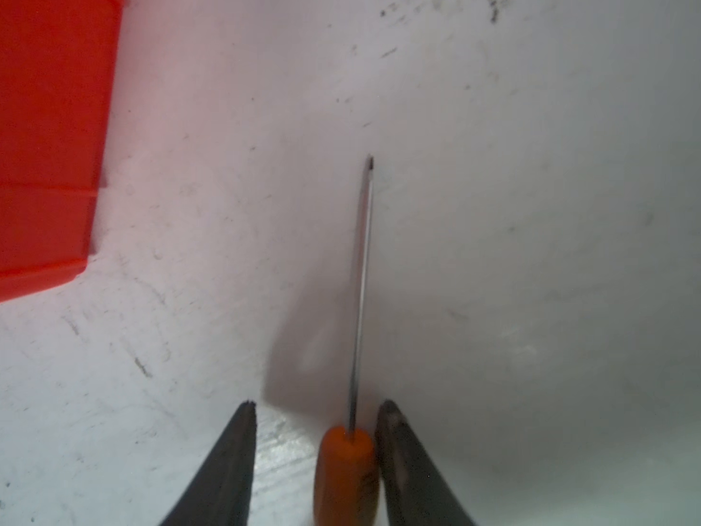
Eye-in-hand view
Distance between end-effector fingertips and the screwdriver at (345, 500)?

Around 0.8 inches, I'd say.

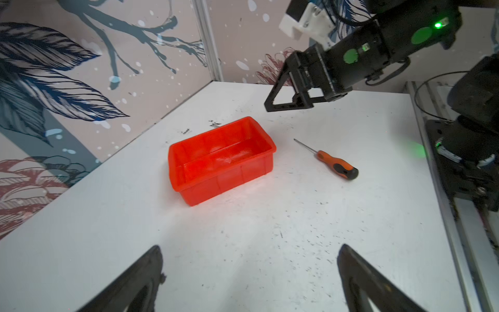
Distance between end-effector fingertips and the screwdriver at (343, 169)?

Around 11.0 inches, I'd say.

